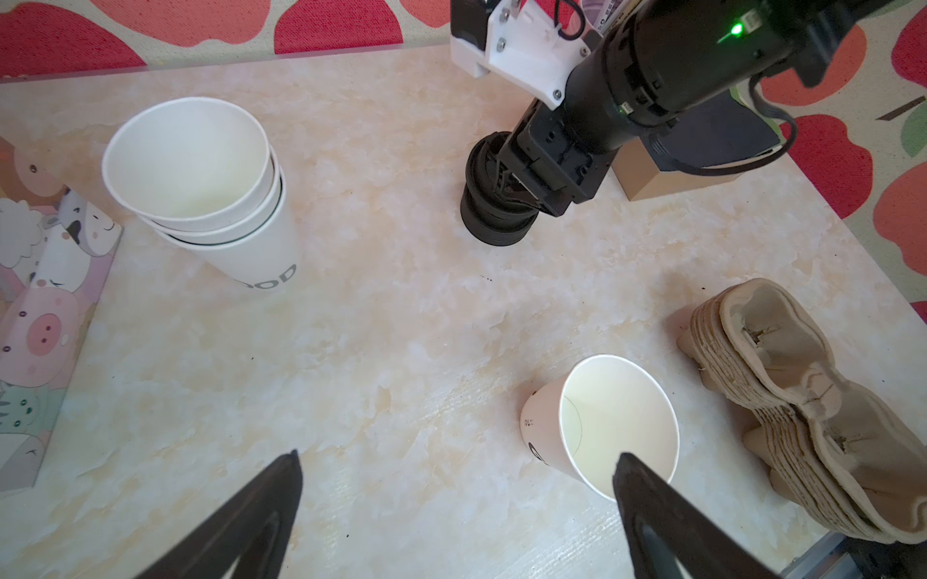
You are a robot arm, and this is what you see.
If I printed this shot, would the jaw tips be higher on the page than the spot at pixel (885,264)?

no

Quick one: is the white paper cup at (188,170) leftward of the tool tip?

yes

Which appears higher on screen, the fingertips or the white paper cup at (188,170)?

the white paper cup at (188,170)

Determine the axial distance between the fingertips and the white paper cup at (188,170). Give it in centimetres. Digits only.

18.9

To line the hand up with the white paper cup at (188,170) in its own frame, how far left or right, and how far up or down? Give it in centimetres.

left: 19.3 / up: 5.0

